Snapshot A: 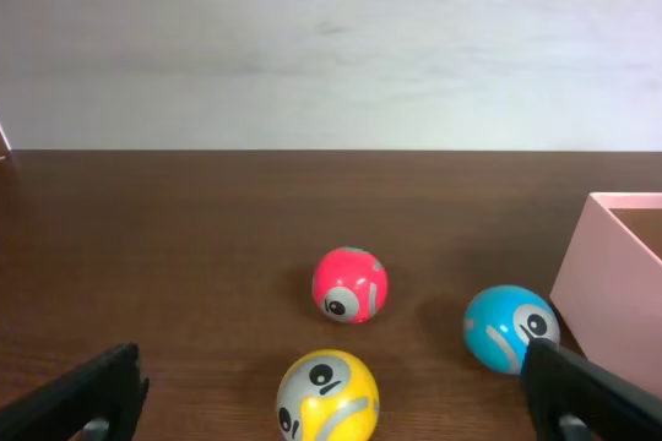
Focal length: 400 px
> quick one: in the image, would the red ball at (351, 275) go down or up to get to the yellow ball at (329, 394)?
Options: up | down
down
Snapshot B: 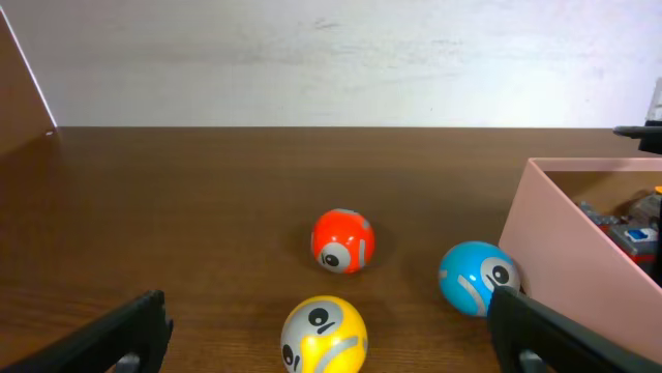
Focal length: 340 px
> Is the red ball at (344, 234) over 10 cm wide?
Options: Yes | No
No
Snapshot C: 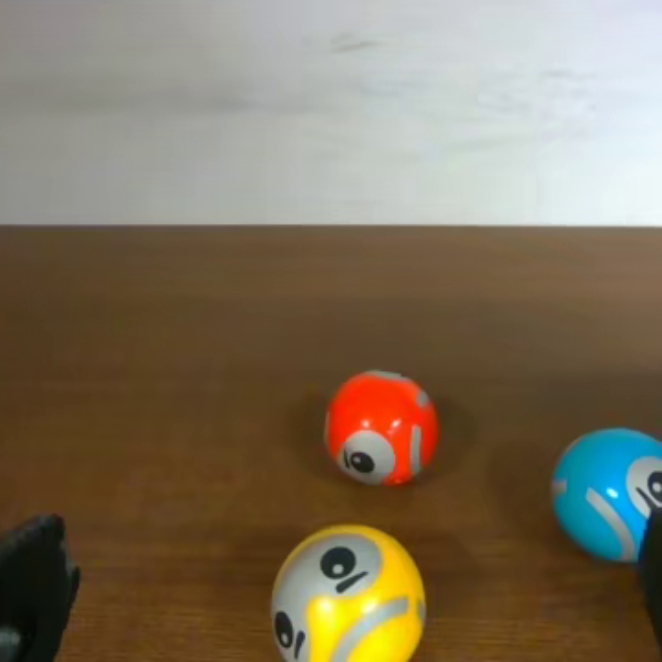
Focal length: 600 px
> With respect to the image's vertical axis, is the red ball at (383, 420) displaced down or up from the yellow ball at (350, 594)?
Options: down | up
up
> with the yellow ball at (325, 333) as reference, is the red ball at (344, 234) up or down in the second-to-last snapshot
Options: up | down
up
